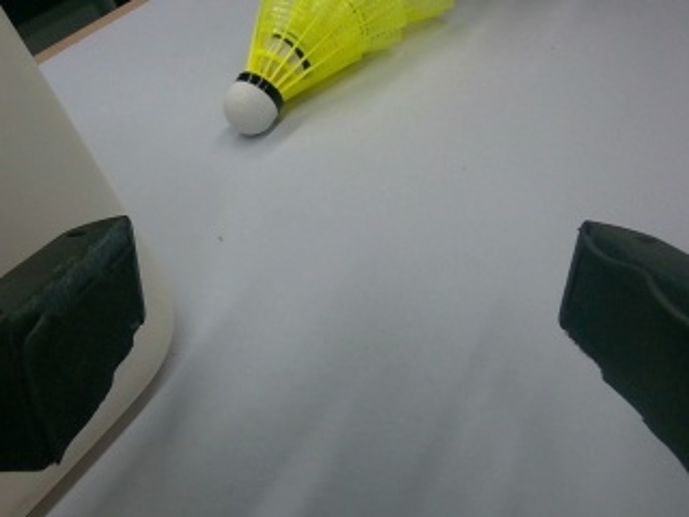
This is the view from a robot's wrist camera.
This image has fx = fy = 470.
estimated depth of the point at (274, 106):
23.0 cm.
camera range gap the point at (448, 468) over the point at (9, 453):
5.5 cm.
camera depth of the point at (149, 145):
25.2 cm.
